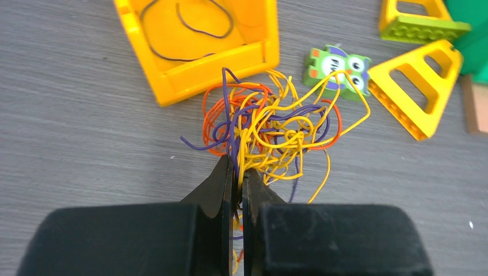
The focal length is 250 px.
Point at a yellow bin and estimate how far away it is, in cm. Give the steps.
Pixel: (244, 52)
Edges: (135, 53), (278, 53)
Span in the image = 278 − 135 = 143 px
Physical span ≈ 12.3 cm
Distance from the camera = focal length × physical span / span in the image = 250 × 12.3 / 143 = 21.5 cm
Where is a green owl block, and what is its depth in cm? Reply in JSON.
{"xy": [326, 60], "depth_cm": 26.2}
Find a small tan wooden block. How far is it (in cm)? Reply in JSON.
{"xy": [475, 90], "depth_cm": 29.0}
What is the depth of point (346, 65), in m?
0.265
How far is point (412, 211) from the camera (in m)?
0.251
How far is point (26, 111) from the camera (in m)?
0.221
